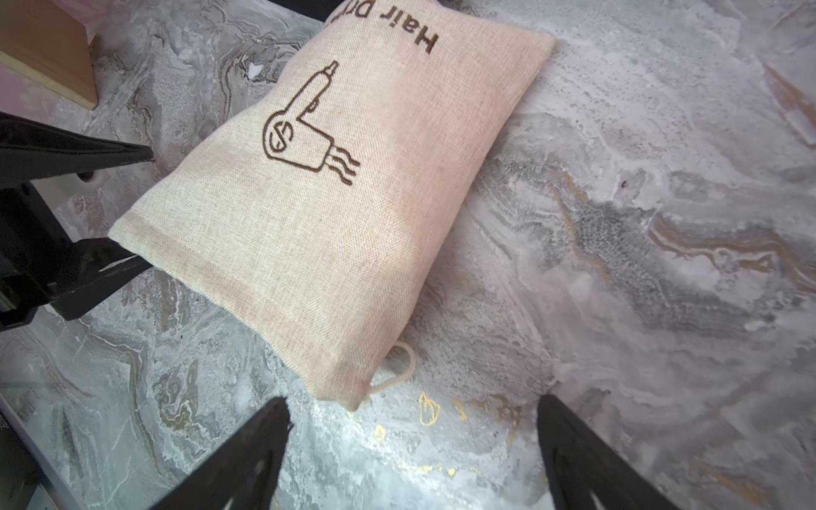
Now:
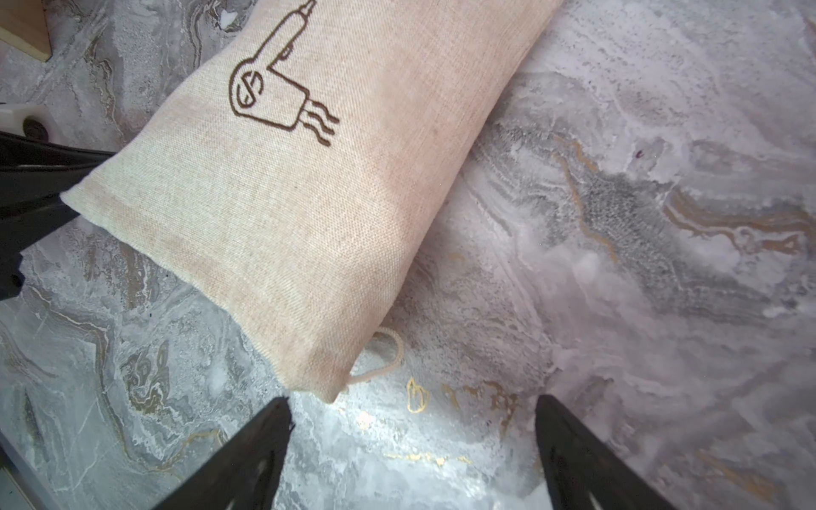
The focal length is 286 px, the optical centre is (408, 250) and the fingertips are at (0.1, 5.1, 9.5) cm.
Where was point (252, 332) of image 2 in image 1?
[281, 348]
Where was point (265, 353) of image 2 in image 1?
[294, 367]
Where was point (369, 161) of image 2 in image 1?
[385, 197]
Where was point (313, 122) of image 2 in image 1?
[337, 164]
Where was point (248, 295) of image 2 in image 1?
[276, 315]
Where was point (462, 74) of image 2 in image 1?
[463, 120]
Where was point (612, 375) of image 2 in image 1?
[609, 387]
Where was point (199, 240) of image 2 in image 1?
[229, 266]
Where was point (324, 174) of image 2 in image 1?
[345, 208]
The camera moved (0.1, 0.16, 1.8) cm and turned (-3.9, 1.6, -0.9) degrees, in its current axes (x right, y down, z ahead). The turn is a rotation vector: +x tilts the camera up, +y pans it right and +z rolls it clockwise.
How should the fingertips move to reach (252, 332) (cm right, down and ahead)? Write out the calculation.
In image 1: (281, 348)
Lens distortion: small
Corrected for the turn = (281, 348) rotated by (3.9, -1.6, 0.9) degrees = (273, 326)
Disparity in x = 273 - 252 = 21 px
Pixels from centre = 273 - 408 = -135 px
Depth = (focal length * move right - pixels from centre * move ahead) / disparity = (286 * 0.1 - (-135) * 1.8) / 21 = (28.6 - (-243)) / 21 = 271.6 / 21 = 12.9 cm
Right of the camera ≈ -7.0 cm
Down from the camera ≈ 3.5 cm
Offset = (right, down, depth) - fingertips = (-7.0, 3.5, 12.9) - (0.1, 5.1, 9.5) = (-7.1, -1.6, 3.4) cm
Between the fingers? no
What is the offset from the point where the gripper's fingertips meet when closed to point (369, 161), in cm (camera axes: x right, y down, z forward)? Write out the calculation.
In image 1: (385, 197)
Lens distortion: small, but non-square pixels can throw off triangulation
Depth by eye ≈ 12.6 cm
Right of the camera ≈ -1.7 cm
Down from the camera ≈ -3.7 cm
Offset = (right, down, depth) - fingertips = (-1.7, -3.7, 12.6) - (0.1, 5.1, 9.5) = (-1.8, -8.8, 3.1) cm
Between the fingers? no
